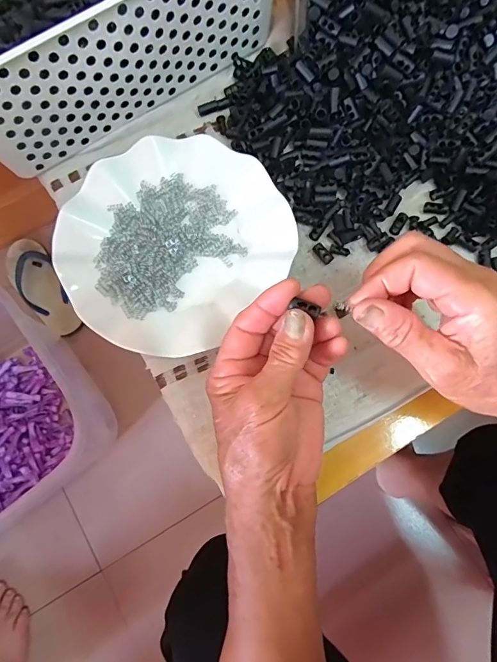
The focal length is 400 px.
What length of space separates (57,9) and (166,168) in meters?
0.138

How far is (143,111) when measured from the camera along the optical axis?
362 mm

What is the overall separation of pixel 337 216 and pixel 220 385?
0.182 meters

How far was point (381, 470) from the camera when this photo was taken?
0.740 meters

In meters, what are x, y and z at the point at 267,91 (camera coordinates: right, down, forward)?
(0.016, -0.207, 0.349)

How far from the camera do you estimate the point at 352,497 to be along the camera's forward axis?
773mm

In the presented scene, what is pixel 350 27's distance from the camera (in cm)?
31.7

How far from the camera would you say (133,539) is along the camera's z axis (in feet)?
2.711

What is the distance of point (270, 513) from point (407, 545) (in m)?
0.658

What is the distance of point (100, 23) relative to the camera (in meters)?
0.274

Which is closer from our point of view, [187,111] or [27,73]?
[27,73]

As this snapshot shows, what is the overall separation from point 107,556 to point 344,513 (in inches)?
18.12

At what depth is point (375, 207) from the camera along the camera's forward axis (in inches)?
13.35

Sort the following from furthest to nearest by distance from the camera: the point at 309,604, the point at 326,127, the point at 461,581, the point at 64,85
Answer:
1. the point at 461,581
2. the point at 326,127
3. the point at 64,85
4. the point at 309,604

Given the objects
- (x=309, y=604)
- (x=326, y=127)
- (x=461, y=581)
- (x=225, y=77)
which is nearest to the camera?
(x=309, y=604)

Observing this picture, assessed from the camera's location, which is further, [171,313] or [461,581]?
[461,581]

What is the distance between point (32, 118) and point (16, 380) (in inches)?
24.40

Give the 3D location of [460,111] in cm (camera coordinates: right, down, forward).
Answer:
(17.0, -17.6, 32.4)

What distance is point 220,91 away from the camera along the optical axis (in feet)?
1.231

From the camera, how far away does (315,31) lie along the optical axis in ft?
1.058

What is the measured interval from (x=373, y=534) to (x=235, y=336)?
67.9 centimetres

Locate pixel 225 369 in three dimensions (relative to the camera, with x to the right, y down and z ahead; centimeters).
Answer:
(-1.5, 2.5, 25.9)

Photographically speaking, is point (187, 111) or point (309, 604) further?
point (187, 111)
